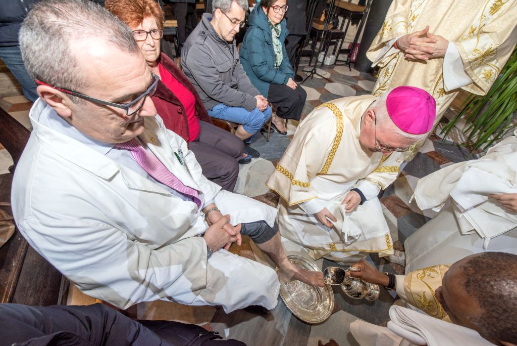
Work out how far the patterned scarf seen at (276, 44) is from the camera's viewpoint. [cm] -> 180.1 centimetres.
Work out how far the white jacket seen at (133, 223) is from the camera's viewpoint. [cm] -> 72.6 centimetres.
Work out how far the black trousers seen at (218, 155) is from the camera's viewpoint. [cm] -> 122.5 centimetres.
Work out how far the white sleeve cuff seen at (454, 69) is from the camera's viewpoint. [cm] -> 120.7 centimetres.
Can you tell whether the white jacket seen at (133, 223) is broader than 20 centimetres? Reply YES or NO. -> YES.
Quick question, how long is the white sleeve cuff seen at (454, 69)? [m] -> 0.198 metres.
